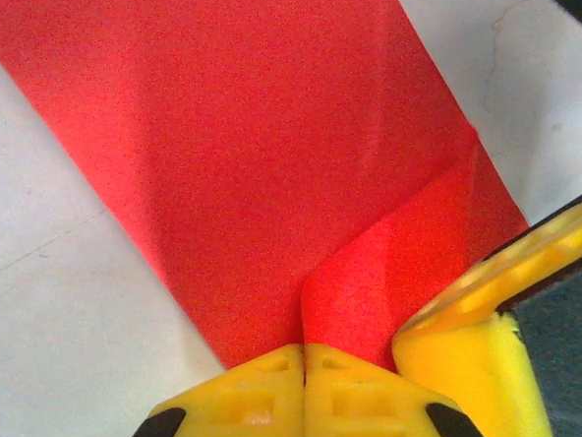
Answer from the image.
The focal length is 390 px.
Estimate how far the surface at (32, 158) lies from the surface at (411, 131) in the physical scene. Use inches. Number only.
3.7
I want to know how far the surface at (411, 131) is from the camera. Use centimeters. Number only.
11.1
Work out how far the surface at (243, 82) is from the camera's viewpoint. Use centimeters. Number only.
9.7
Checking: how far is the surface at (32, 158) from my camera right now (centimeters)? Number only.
8.1
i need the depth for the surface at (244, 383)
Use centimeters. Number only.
7.2
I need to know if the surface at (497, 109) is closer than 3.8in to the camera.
No
